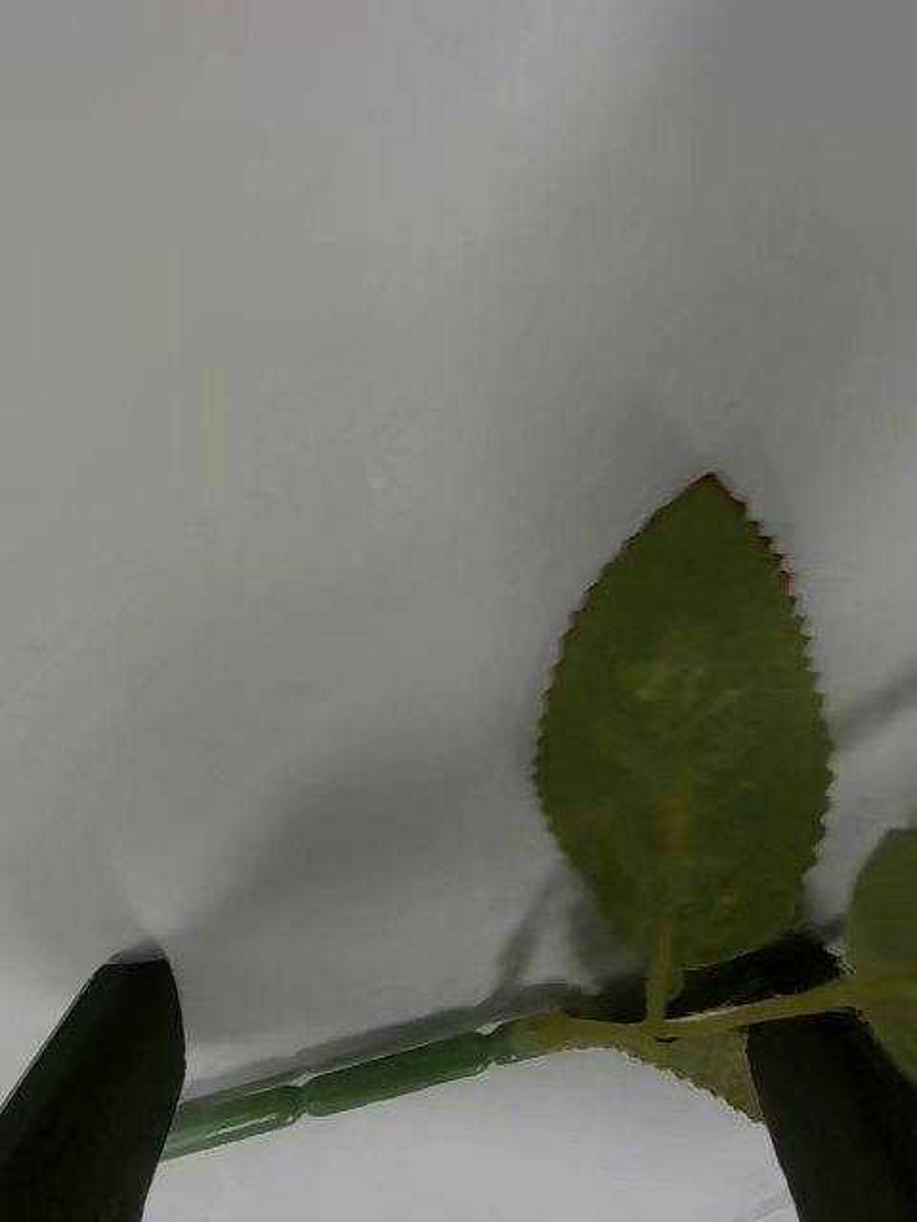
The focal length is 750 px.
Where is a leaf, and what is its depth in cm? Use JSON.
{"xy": [684, 736], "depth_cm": 8.3}
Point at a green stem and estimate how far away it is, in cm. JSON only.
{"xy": [344, 1089], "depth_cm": 11.5}
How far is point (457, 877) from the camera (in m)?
0.10
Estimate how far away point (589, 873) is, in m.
0.10
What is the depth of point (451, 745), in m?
0.09
